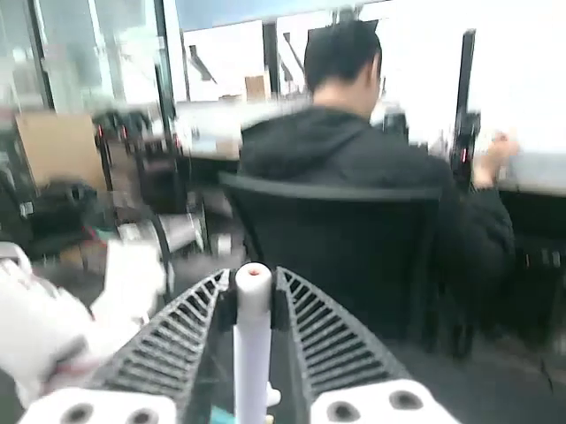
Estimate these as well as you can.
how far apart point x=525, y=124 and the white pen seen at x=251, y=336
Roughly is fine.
1.7 m or so.
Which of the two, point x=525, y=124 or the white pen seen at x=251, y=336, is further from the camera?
Point x=525, y=124 is more distant.
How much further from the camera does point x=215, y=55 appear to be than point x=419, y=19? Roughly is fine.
Point x=215, y=55 sits 0.9 m further back.
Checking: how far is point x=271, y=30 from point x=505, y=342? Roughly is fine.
approx 2.0 m
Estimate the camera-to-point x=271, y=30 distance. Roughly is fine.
2.3 m from the camera.
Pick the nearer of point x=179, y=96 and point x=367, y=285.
The closer one is point x=367, y=285.
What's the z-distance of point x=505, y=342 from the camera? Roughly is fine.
Roughly 1.5 m.
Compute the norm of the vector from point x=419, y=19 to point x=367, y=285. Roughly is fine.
Somewhere around 1.4 m.
